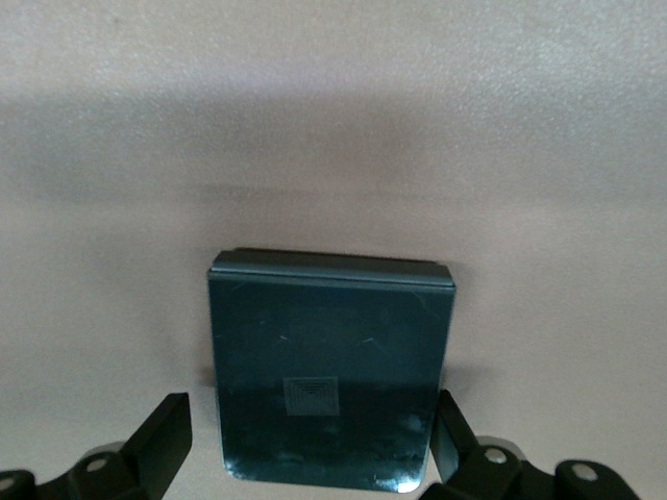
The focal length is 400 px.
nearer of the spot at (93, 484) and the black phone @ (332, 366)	spot at (93, 484)
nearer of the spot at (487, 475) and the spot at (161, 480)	spot at (487, 475)
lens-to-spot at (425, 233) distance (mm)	122
